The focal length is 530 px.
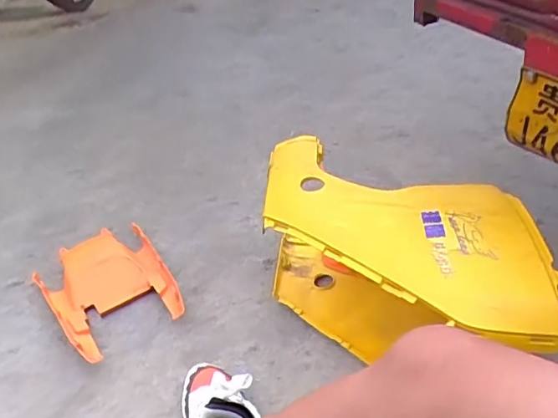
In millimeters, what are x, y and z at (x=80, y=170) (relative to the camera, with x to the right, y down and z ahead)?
(-607, -119, 1620)

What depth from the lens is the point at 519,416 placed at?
0.40 meters

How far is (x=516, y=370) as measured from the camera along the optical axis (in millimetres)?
424

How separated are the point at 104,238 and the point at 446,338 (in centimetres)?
97.4

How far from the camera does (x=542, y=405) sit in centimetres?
40.5

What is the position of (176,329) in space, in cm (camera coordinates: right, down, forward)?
(-20.7, 24.5, 107.4)

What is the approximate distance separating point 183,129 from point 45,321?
0.64 meters

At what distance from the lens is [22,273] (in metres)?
1.28

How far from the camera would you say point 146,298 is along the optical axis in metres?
1.15

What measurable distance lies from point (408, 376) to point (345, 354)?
53.2cm

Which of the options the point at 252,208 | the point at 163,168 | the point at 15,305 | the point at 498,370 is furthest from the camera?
the point at 163,168

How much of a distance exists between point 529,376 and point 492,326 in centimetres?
27.7

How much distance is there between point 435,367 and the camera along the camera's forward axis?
425 millimetres

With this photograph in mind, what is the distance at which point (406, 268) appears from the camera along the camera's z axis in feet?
2.44

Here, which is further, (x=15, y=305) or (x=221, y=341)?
(x=15, y=305)

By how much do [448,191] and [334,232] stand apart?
0.706 ft

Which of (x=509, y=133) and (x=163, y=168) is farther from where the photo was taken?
(x=163, y=168)

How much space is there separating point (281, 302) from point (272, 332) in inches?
2.40

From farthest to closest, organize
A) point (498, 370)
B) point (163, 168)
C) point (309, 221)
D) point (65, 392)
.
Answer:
point (163, 168) → point (65, 392) → point (309, 221) → point (498, 370)

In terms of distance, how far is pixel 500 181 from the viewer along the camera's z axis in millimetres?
1353

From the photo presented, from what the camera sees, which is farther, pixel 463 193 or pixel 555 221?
pixel 555 221

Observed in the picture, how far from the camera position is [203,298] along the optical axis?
1125 mm

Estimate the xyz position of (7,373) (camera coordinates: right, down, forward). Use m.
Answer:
(-0.530, 0.321, 1.035)
